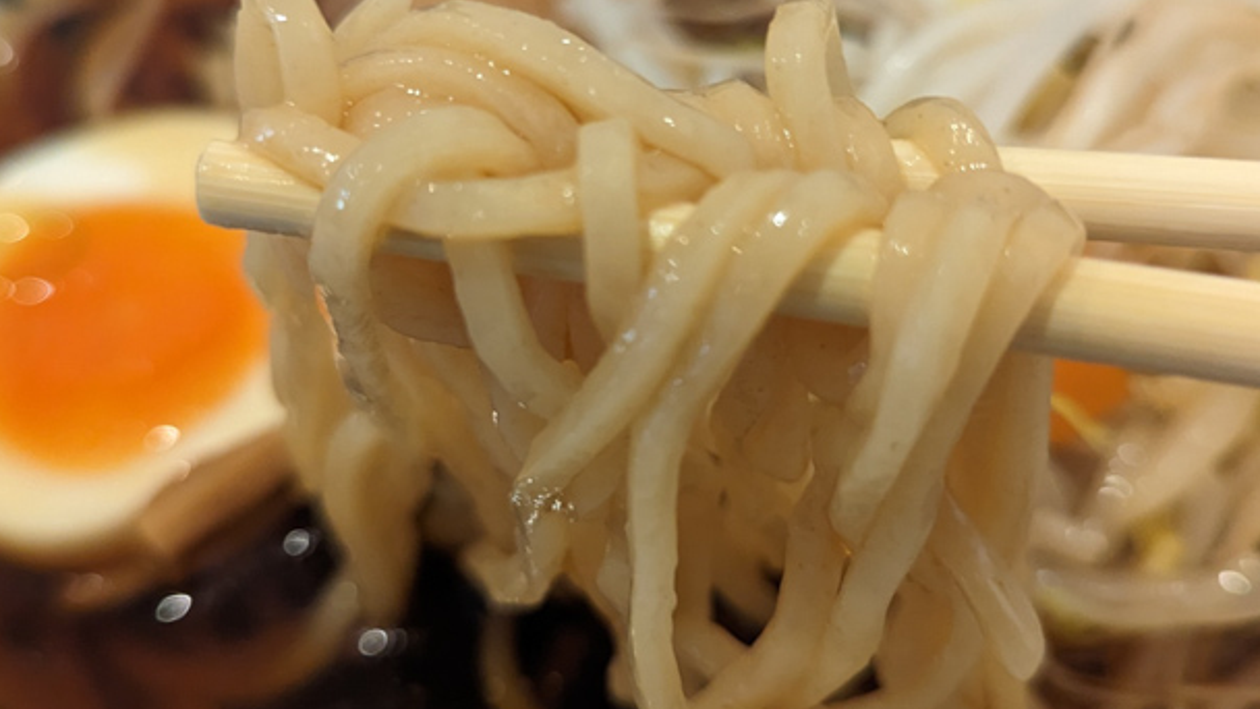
Question: How far away does the noodle lifted by chopsticks at x=672, y=367 sit from the point where this was shot, in millimeters?
Answer: Relative to the camera, the noodle lifted by chopsticks at x=672, y=367 sits at a depth of 147 mm.

Question: Distance from camera to the soft-boiled egg half at x=75, y=343 minus distance to the spot at x=807, y=59: what is it, in millimeters?
Answer: The distance from the camera to the soft-boiled egg half at x=75, y=343 exceeds that to the spot at x=807, y=59 by 57 mm.

Question: If you stretched a string from the soft-boiled egg half at x=75, y=343 straight to the noodle lifted by chopsticks at x=672, y=367, how long would it be, in millimeters?
Answer: The segment joining the soft-boiled egg half at x=75, y=343 and the noodle lifted by chopsticks at x=672, y=367 has a length of 83 mm.

Question: How far is the orange egg yolk at x=106, y=330 from where the picture was taken, in millimeters?
Answer: From the lens, the orange egg yolk at x=106, y=330 is about 209 mm away.

